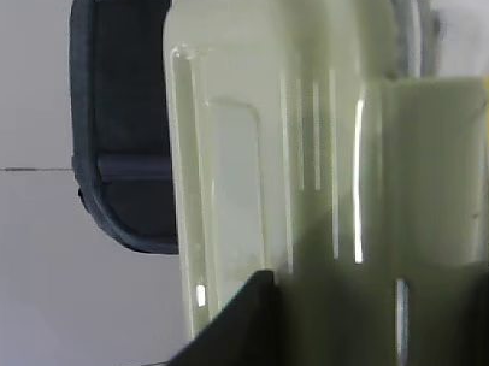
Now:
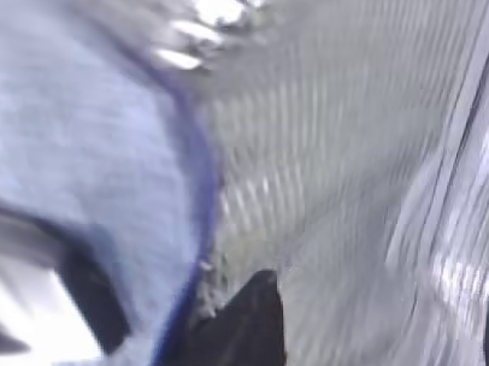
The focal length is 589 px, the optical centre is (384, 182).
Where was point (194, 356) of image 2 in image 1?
on the gripper
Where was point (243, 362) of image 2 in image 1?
on the gripper
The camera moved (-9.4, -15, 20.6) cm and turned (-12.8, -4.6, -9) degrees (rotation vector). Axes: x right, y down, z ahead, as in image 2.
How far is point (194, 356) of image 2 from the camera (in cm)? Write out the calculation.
In image 1: it moves with the camera, so can't triangulate
Estimated depth: about 8.4 cm
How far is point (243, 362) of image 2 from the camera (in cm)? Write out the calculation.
In image 1: it moves with the camera, so can't triangulate
Estimated depth: about 9.0 cm
